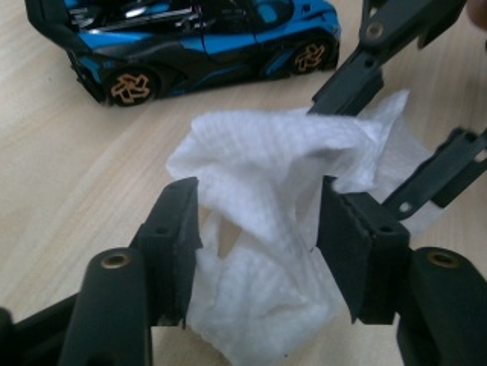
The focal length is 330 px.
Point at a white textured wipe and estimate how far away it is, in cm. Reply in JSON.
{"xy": [261, 156], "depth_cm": 9.5}
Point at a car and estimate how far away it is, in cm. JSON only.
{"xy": [152, 49], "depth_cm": 13.3}
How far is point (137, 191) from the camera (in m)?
0.13
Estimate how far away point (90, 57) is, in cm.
12.3
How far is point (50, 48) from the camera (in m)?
0.16
